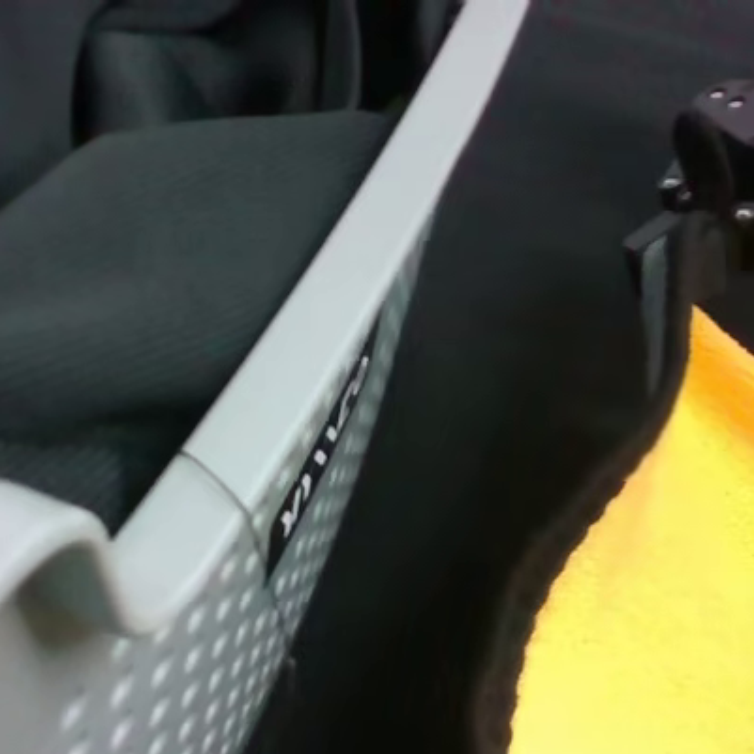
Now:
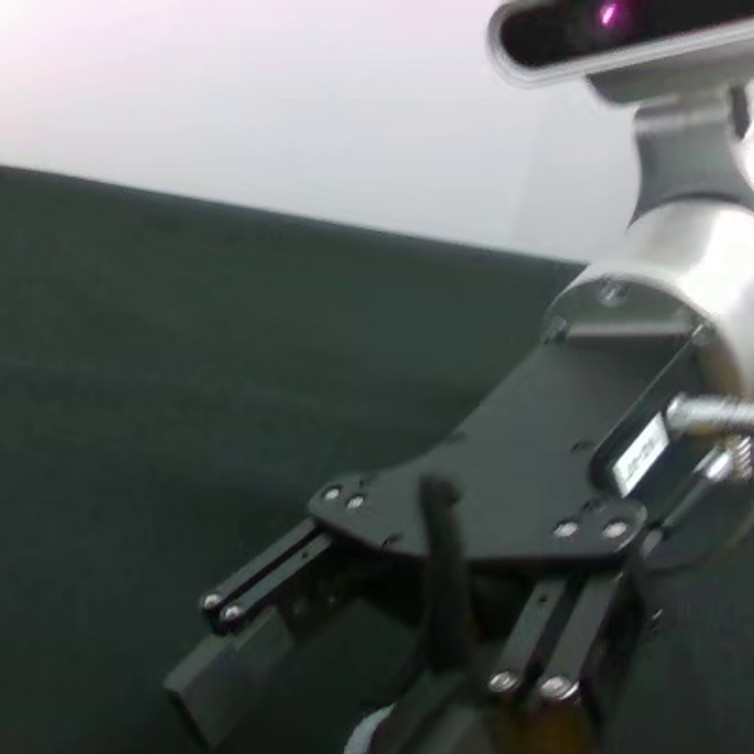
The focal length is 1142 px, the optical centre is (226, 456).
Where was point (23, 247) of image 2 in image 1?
out of view
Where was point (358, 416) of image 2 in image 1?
[747, 72]
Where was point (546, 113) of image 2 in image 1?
out of view
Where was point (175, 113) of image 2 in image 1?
out of view
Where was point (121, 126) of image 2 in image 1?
out of view
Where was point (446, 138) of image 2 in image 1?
out of view
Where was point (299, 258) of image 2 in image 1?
out of view
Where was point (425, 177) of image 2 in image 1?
out of view
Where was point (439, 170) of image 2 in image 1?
out of view
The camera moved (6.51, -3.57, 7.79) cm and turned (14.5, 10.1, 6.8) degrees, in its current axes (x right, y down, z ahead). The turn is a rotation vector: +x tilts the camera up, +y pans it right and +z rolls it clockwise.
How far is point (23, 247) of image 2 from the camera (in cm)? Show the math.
Same point in image 1: out of view, so can't triangulate
Depth by eye ~ 61.5 cm
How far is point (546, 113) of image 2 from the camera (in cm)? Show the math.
Same point in image 1: out of view, so can't triangulate
Depth by eye ~ 66.7 cm
